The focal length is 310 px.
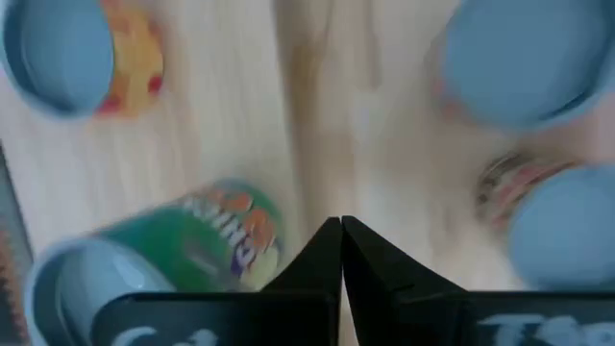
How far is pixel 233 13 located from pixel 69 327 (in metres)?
0.146

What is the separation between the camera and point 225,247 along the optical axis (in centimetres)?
11.9

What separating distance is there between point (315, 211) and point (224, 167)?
7.1cm

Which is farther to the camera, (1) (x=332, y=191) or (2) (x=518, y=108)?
(1) (x=332, y=191)

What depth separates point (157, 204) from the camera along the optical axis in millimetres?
183

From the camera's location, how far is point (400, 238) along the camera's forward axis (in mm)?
200

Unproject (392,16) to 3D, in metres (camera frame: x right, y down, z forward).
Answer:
(0.046, -0.090, 0.175)

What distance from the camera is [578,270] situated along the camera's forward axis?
132mm

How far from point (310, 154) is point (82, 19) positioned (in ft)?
0.436

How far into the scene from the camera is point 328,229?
0.304ft

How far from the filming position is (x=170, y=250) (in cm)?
10.0

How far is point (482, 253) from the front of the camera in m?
0.189

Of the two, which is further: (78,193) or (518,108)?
(78,193)

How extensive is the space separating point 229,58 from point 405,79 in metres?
0.099

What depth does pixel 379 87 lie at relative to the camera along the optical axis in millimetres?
184

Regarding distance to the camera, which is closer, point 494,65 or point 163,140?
point 494,65

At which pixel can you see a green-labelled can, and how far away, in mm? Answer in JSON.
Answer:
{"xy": [187, 252], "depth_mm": 104}

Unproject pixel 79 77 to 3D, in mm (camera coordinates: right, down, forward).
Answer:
(-107, -46, 143)
